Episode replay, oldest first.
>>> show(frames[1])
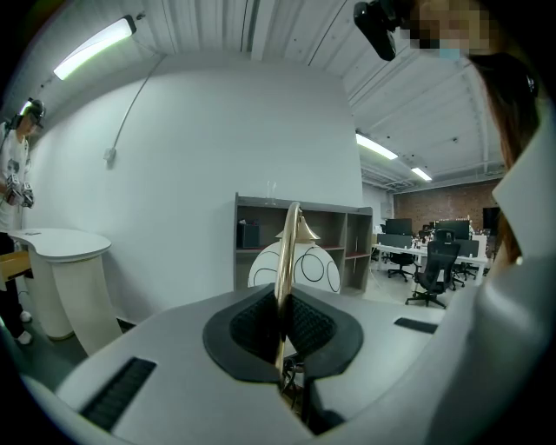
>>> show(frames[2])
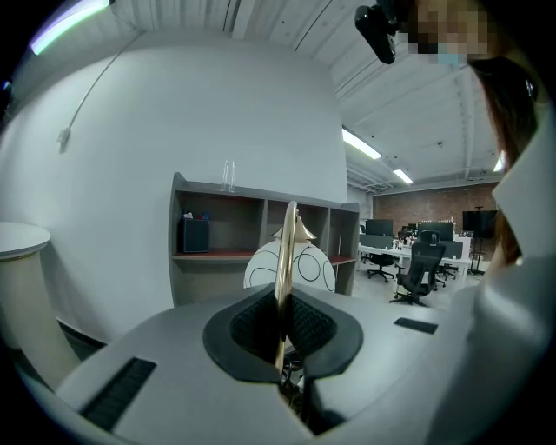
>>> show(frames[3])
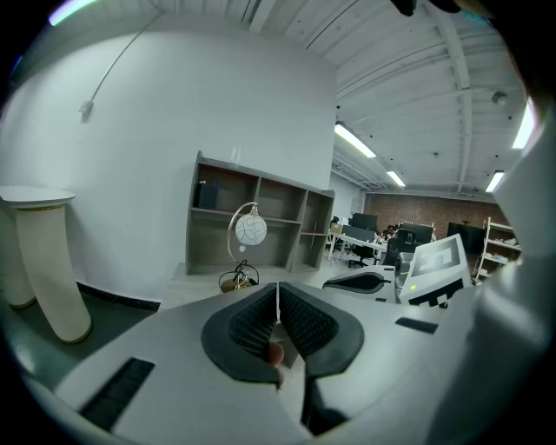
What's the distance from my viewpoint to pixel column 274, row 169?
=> About 814 mm
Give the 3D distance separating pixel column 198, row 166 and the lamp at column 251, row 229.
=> About 383 mm
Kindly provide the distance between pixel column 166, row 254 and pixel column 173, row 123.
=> About 748 mm
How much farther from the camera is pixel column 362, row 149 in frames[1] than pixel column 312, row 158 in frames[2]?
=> 1708 mm
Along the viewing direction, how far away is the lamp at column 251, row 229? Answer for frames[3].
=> About 496 mm
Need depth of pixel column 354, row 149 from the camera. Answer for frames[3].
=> About 2658 mm
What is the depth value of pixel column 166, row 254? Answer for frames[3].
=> About 620 mm
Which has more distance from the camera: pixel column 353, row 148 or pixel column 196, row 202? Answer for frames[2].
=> Pixel column 353, row 148
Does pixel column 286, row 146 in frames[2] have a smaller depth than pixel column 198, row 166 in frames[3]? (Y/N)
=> N
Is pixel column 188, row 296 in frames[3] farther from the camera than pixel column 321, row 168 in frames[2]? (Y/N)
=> N
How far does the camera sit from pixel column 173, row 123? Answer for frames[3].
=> About 526 mm
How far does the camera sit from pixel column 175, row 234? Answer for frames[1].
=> About 631 mm
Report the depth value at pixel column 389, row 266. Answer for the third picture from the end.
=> About 2984 mm
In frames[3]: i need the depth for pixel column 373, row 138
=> About 2081 mm
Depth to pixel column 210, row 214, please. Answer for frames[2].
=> About 502 mm
